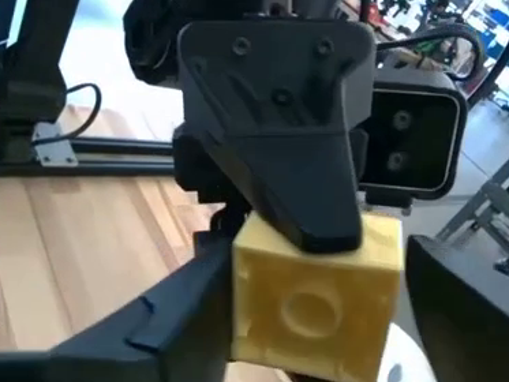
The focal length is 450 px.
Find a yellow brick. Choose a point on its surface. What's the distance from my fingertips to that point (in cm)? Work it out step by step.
Where the fingertips would meet: pixel (332, 262), depth ≈ 10.9 cm
Yellow brick: pixel (313, 299), depth ≈ 8.6 cm
Forward = object depth - fingertip depth = 8.6 - 10.9 = -2.3 cm
Right of the fingertips ≈ -0.6 cm
Down from the fingertips ≈ 0.3 cm
Distance = sqrt(forward^2 + right^2 + down^2) = sqrt((-2.3)^2 + (-0.6)^2 + 0.3^2) = 2.4 cm
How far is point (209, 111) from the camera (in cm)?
11.5
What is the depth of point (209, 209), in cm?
75.9
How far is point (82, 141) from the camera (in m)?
0.700
